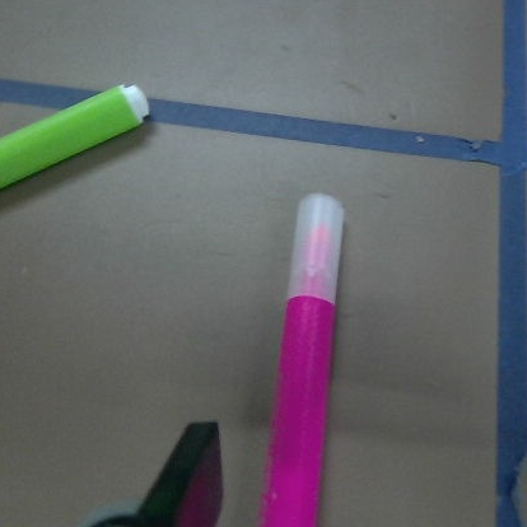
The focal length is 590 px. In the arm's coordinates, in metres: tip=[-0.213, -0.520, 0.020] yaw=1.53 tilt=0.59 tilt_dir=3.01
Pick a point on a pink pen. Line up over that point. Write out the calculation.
Pink pen: pixel (303, 379)
Where the gripper would land: (389, 443)
Error right in the image ≈ -0.026 m
Error up in the image ≈ 0.017 m
Image right, in the arm's axes = (cos(yaw), sin(yaw)) = (cos(1.53), sin(1.53)) = (0.041, 0.999)
Image up, in the arm's axes = (-sin(yaw), cos(yaw)) = (-0.999, 0.041)
Move = error right · image right + error up · image up = -0.026 · (0.041, 0.999) + 0.017 · (-0.999, 0.041) = (-0.018, -0.025) m
New position = tip + move = (-0.213, -0.520) + (-0.018, -0.025) = (-0.231, -0.545) m
Length of the move = √((-0.018)² + (-0.025)²) = 0.031 m
Already lined up (within 0.02 m)? 0.031 ≥ 0.02, so no
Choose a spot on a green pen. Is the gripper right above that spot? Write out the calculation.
Green pen: pixel (113, 112)
Where the gripper would land: (389, 443)
Error right in the image ≈ -0.094 m
Error up in the image ≈ 0.109 m
Image right, in the arm's axes = (cos(yaw), sin(yaw)) = (cos(1.53), sin(1.53)) = (0.041, 0.999)
Image up, in the arm's axes = (-sin(yaw), cos(yaw)) = (-0.999, 0.041)
Move = error right · image right + error up · image up = -0.094 · (0.041, 0.999) + 0.109 · (-0.999, 0.041) = (-0.113, -0.089) m
New position = tip + move = (-0.213, -0.520) + (-0.113, -0.089) = (-0.326, -0.609) m
Length of the move = √((-0.113)² + (-0.089)²) = 0.144 m
Lined up (within 0.02 m)? 0.144 ≥ 0.02, so no
